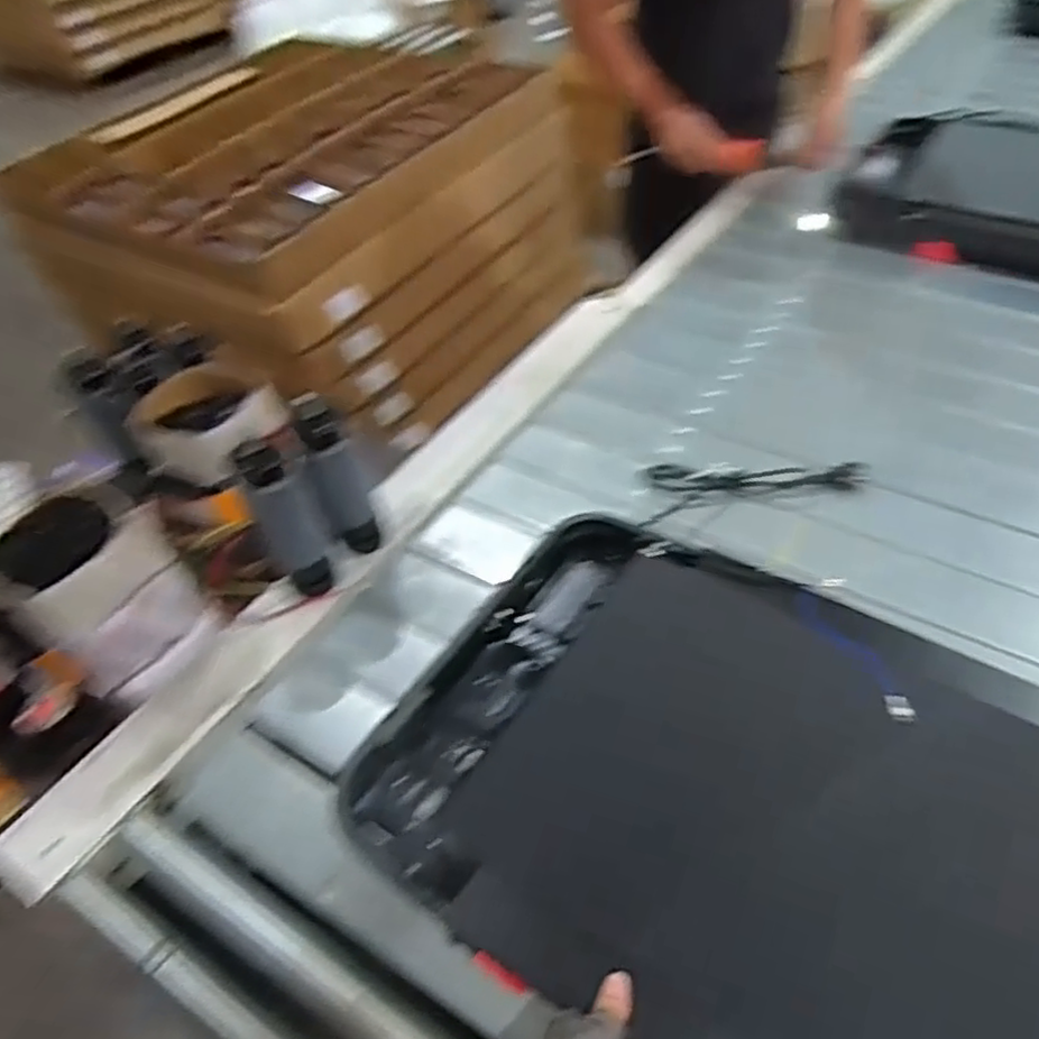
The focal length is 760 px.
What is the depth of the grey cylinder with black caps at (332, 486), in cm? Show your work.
Edge pixels: (302, 397), (371, 554)
Real size ~ 21.5 cm
Apparent size = sqrt((371 - 302)**2 + (554 - 397)**2) = 171 px
Distance = focal length * real size / apparent size = 760 * 21.5 / 171 = 95.6 cm
